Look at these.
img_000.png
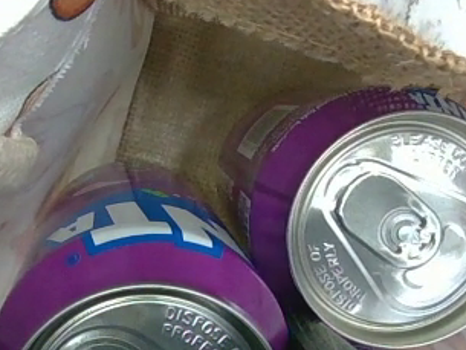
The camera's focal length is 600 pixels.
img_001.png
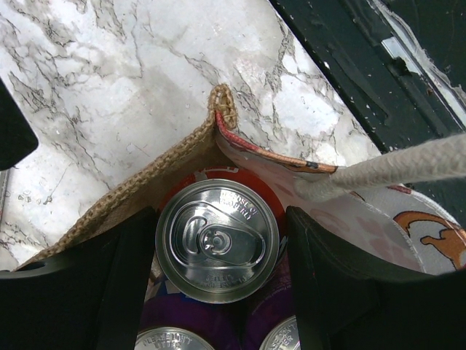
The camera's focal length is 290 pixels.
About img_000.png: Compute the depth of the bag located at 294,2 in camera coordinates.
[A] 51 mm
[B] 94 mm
[B] 94 mm
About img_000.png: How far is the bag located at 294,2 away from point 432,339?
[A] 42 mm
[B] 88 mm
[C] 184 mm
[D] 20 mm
[B] 88 mm
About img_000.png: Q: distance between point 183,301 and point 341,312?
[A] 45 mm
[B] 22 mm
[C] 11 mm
[A] 45 mm
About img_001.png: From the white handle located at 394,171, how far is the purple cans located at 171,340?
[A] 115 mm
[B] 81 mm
[A] 115 mm
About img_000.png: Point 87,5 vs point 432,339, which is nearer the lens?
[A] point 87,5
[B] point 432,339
[A] point 87,5
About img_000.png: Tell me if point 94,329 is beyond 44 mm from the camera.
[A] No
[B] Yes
[B] Yes
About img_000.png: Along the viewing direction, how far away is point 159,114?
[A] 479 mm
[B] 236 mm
[B] 236 mm
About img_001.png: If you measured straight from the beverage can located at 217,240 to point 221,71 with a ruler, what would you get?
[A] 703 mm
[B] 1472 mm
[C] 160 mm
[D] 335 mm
[C] 160 mm
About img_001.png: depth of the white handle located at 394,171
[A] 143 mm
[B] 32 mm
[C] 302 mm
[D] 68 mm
[D] 68 mm
